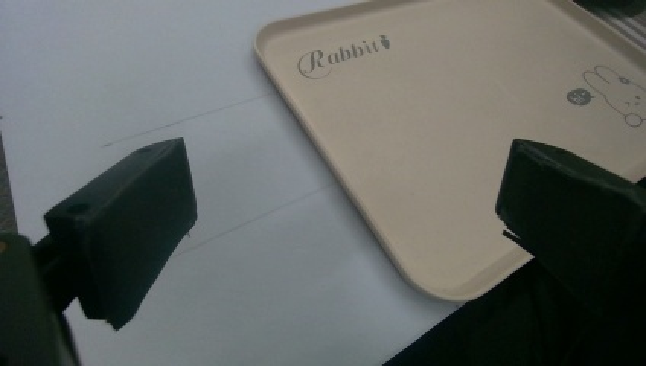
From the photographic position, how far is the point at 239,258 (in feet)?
0.618

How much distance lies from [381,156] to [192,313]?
156 mm

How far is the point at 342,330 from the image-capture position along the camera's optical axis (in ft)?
0.580

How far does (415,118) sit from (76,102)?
24.5cm

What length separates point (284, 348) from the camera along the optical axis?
0.553ft

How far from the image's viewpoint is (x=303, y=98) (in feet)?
0.844

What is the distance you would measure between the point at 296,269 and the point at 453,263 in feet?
0.320

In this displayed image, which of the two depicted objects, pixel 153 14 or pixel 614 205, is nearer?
pixel 614 205

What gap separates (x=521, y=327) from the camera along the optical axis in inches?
7.46

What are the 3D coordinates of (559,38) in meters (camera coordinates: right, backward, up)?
(0.258, -0.358, 0.158)

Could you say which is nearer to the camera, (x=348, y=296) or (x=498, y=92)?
(x=348, y=296)

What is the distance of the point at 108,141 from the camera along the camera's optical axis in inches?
8.41

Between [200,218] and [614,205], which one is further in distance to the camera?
[200,218]

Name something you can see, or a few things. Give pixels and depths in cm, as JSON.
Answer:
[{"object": "beige rabbit tray", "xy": [425, 138], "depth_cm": 25.5}]

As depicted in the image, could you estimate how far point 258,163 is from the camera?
8.74 inches

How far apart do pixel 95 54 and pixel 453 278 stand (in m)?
0.301

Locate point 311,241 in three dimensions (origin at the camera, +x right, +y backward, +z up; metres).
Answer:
(-0.007, -0.200, -0.035)

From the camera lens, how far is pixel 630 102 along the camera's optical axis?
31.6cm
